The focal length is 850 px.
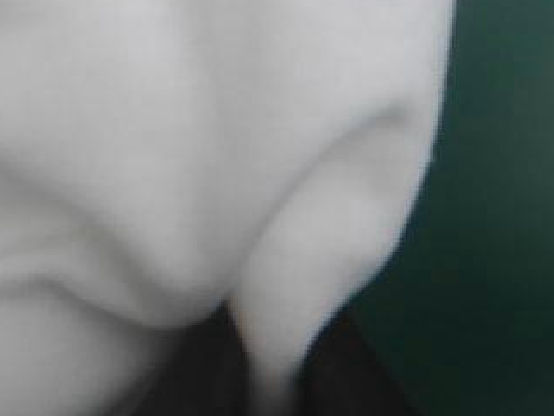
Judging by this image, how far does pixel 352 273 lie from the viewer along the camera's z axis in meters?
0.106

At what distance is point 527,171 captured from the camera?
0.387 feet

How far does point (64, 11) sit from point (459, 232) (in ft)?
0.201

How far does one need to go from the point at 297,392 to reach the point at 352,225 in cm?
2.1

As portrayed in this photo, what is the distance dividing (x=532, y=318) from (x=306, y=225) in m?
0.039

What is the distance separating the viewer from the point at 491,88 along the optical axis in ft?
0.382

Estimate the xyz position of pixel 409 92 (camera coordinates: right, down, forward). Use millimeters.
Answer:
(16, -14, 105)

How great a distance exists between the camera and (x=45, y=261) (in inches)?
4.23

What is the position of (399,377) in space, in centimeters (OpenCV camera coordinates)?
(1.8, 2.4, 12.7)

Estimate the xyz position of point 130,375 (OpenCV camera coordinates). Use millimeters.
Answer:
(-19, 22, 115)

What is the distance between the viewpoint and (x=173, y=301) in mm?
108

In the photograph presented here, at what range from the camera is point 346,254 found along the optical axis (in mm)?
106

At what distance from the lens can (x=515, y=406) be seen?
12.5 centimetres

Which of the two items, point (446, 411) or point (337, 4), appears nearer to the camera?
point (337, 4)

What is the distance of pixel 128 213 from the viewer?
10.3 cm

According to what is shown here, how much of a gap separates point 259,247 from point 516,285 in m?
0.039

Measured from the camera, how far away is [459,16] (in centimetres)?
11.5

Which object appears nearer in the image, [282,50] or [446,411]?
[282,50]

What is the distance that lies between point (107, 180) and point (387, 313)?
0.152ft
